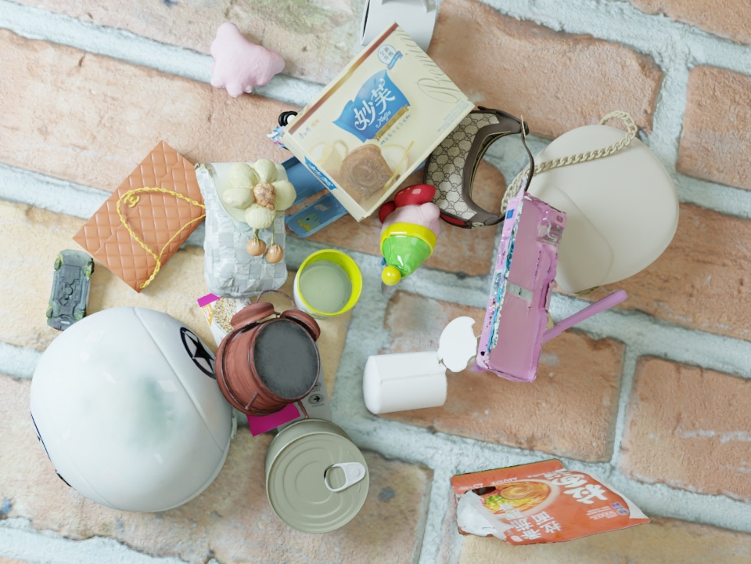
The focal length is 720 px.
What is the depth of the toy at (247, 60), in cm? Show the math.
Edge pixels: (217, 28), (282, 70)
Physical span ≈ 10.5 cm
Span in the image = √((282 - 217)² + (70 - 28)²) = 77 px
Depth = focal length · physical span / span in the image = 720 · 10.5 / 77 = 98.2 cm
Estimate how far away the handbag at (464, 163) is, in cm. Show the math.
Edge pixels: (489, 108), (455, 226)
Physical span ≈ 16.5 cm
Span in the image = √((489 - 455)² + (226 - 108)²) = 123 px
Depth = focal length · physical span / span in the image = 720 · 16.5 / 123 = 96.6 cm
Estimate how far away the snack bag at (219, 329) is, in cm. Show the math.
Edge pixels: (210, 292), (268, 431)
Physical span ≈ 19.6 cm
Span in the image = √((268 - 210)² + (431 - 292)²) = 151 px
Depth = focal length · physical span / span in the image = 720 · 19.6 / 151 = 93.5 cm
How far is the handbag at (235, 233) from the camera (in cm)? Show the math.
Edge pixels: (231, 163), (242, 298)
Physical span ≈ 16.9 cm
Span in the image = √((242 - 231)² + (298 - 163)²) = 135 px
Depth = focal length · physical span / span in the image = 720 · 16.9 / 135 = 90.1 cm
